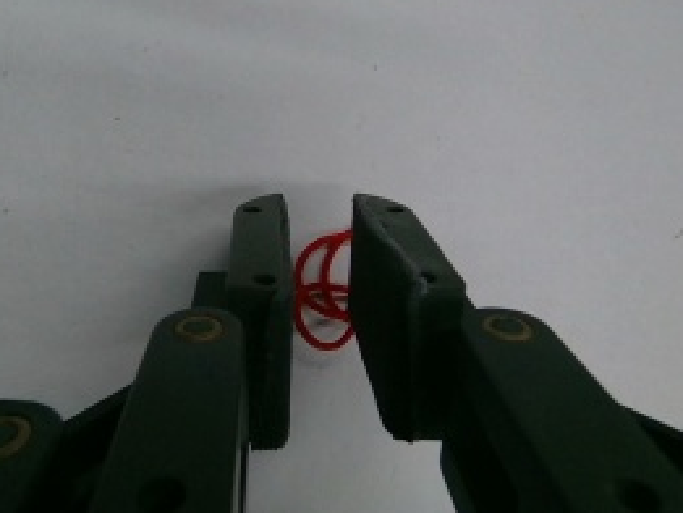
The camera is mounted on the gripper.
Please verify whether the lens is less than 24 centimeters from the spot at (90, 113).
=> Yes.
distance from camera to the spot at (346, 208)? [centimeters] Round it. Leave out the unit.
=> 13
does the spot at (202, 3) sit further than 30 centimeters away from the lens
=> No.
